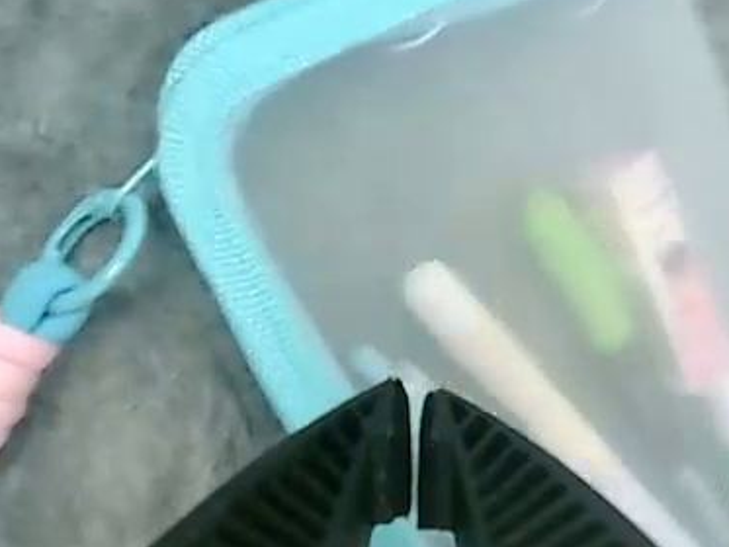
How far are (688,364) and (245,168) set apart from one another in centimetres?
12.3

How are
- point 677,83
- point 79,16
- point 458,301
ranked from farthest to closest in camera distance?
point 677,83 → point 458,301 → point 79,16

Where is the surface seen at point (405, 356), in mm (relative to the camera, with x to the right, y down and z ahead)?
(8, 17, 182)

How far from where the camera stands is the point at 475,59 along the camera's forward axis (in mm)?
187

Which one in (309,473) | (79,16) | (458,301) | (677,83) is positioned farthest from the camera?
(677,83)

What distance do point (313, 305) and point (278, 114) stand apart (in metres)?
0.04

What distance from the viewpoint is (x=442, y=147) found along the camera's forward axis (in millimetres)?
184

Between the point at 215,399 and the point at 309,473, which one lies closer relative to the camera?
the point at 309,473

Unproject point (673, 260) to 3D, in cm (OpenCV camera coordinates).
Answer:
(7.7, -0.3, 21.3)

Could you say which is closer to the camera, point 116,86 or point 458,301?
point 116,86

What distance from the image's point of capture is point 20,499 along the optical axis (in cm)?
15.7

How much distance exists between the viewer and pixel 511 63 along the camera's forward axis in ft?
0.63

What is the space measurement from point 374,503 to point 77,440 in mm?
68

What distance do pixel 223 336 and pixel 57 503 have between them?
0.04 m

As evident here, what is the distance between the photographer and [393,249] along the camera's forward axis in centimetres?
18.2

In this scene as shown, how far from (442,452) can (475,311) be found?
0.08m

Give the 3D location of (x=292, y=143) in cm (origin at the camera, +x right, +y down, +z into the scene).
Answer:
(-1.4, -2.5, 17.1)

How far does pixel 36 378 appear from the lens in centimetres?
15.4

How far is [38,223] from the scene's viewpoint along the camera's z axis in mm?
156

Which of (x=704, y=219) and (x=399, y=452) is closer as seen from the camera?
(x=399, y=452)

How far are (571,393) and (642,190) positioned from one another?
5.3cm

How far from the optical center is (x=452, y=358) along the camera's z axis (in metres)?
0.19

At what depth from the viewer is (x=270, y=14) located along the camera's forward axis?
0.16 meters
